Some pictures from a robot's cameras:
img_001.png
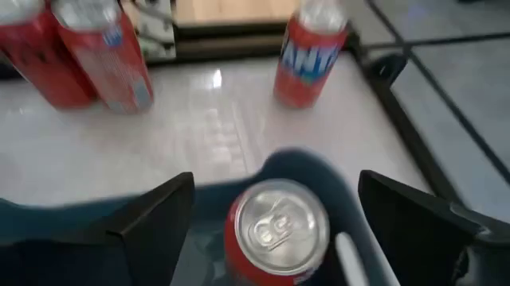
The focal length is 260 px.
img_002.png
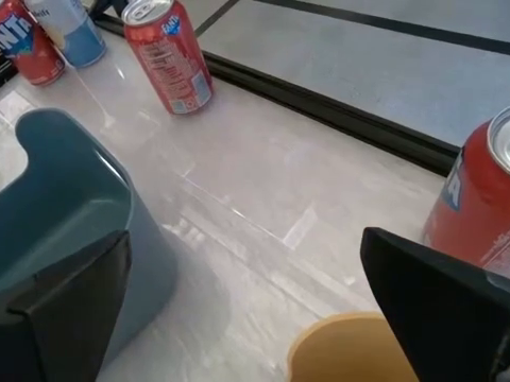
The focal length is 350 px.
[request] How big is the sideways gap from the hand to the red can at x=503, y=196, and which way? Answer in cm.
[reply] 12.7 cm right
